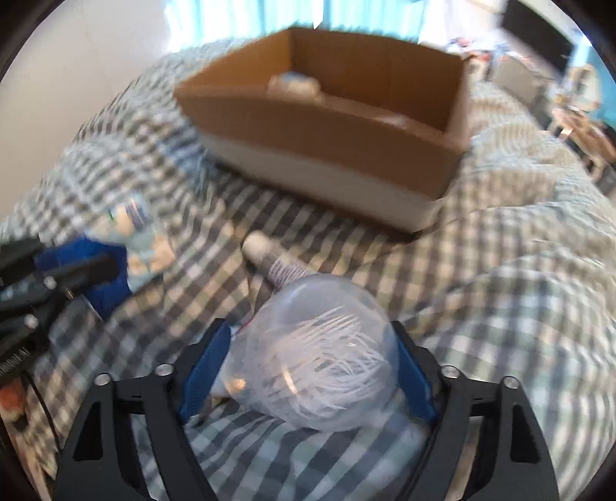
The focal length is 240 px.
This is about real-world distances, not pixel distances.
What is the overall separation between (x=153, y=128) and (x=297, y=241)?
8.15 inches

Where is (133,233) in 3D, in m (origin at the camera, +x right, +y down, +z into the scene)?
(-0.104, -0.015, 0.113)

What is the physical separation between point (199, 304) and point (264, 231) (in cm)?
8.2

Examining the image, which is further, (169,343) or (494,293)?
(169,343)

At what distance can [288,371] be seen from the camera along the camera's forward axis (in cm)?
9.4

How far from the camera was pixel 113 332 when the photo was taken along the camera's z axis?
12.0 centimetres

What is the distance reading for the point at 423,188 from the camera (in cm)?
11.7

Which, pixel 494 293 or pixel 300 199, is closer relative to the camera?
pixel 494 293

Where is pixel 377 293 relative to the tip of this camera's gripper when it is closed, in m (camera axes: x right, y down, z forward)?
(0.045, -0.014, 0.020)

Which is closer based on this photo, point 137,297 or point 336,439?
point 336,439

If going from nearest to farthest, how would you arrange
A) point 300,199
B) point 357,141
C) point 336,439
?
1. point 336,439
2. point 357,141
3. point 300,199

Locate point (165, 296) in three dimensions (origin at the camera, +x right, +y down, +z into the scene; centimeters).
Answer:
(-10.2, 2.7, 14.7)

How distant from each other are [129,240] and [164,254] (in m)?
0.026

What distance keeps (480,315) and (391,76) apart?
26.2 centimetres

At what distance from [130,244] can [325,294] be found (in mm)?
118

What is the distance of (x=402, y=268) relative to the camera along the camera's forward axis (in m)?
0.155

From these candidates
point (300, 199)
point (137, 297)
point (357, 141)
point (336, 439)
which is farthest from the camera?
point (300, 199)

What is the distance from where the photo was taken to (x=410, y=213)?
0.143 metres

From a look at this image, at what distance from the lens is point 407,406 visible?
0.283 feet

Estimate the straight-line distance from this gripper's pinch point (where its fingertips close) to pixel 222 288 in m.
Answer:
0.071

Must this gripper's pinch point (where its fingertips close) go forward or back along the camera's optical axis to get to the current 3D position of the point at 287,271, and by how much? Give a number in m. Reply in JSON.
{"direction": "forward", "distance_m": 0.027}

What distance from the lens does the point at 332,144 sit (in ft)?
0.401

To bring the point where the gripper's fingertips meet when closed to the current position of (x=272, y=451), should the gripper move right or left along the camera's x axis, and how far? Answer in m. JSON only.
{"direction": "left", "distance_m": 0.018}

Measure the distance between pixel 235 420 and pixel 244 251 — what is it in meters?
0.119

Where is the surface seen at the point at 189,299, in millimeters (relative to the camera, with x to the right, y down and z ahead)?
(-83, 29, 151)

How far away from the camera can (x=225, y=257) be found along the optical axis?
167mm

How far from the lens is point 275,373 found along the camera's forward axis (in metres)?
0.096
